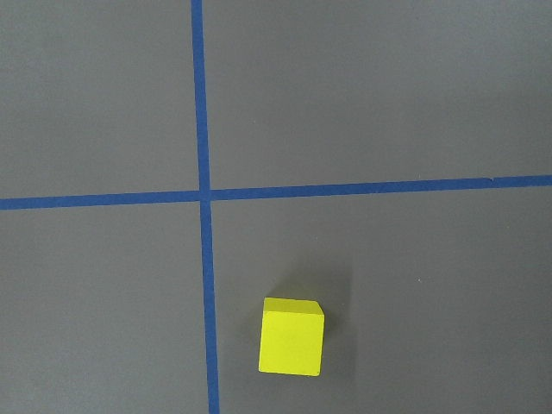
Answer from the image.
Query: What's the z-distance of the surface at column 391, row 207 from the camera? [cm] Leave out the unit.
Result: 37.1
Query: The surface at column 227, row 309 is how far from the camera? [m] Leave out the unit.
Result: 0.369
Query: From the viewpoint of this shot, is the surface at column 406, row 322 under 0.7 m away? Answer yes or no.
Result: Yes
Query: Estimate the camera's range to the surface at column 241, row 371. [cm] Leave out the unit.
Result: 37.0
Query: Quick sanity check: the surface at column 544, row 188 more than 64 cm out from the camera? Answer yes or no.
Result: No
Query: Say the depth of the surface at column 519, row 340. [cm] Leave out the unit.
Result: 37.4
